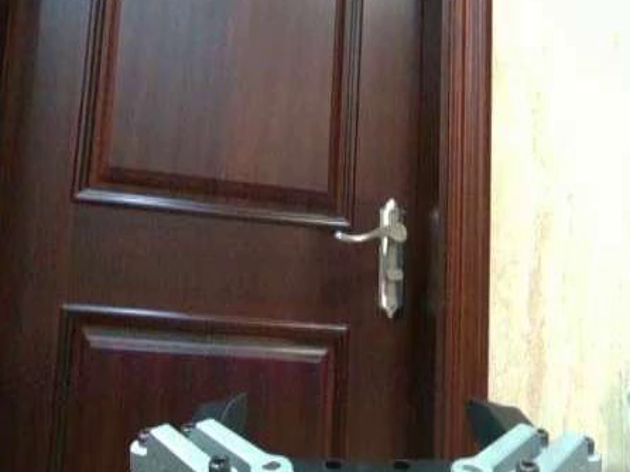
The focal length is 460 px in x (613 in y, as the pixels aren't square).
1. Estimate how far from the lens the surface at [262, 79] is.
Roughly 788 millimeters from the viewpoint.
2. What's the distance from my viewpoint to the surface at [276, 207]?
It's 765 millimeters away.
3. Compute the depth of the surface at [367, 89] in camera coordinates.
809 millimeters, roughly.
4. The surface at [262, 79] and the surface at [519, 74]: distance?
Just about 421 millimeters.
